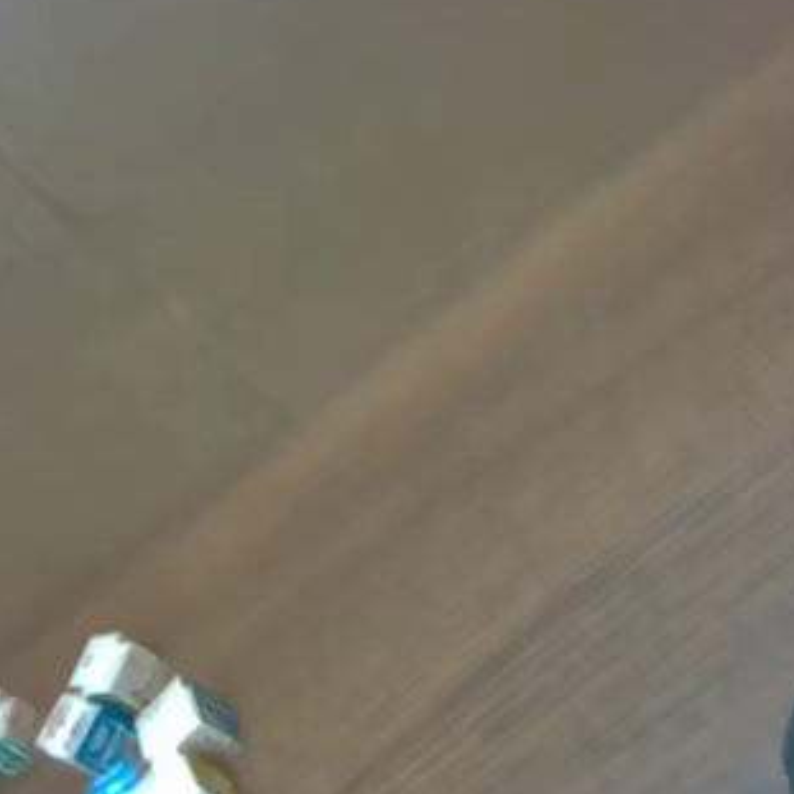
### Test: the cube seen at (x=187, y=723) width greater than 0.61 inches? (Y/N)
Y.

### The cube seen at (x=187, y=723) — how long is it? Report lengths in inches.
About 1.8 inches.

